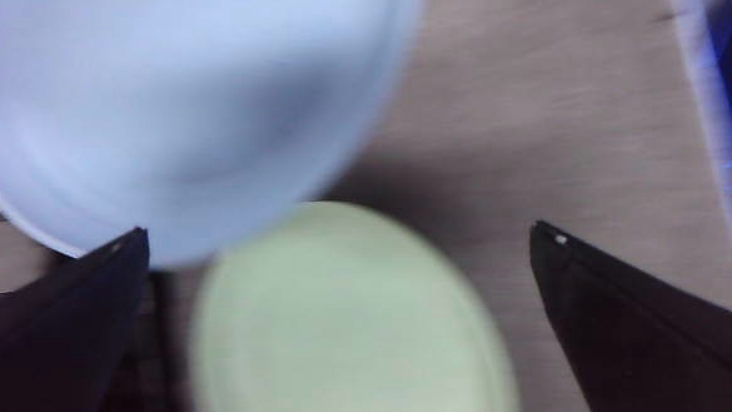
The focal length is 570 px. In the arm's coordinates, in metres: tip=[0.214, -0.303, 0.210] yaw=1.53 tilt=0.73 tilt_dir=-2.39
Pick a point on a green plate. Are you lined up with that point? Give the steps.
Green plate: at (335, 322)
Spot straight below the gripper: (544, 218)
Gap right in the picture: about -0.125 m
Gap up in the picture: about -0.064 m
Picture right, in the arm's axes = (cos(yaw), sin(yaw)) = (cos(1.53), sin(1.53)) = (0.041, 0.999)
Picture up, in the arm's axes = (-sin(yaw), cos(yaw)) = (-0.999, 0.041)
Move = gap right * picture right + gap up * picture up = -0.125 * (0.041, 0.999) + (-0.064) * (-0.999, 0.041) = (0.059, -0.127) m
New position = tip + move = (0.214, -0.303) + (0.059, -0.127) = (0.273, -0.430) m
Length of the move = sqrt(0.059^2 + (-0.127)^2) = 0.140 m
Lined up (within 0.02 m)? 0.140 >= 0.02, so no
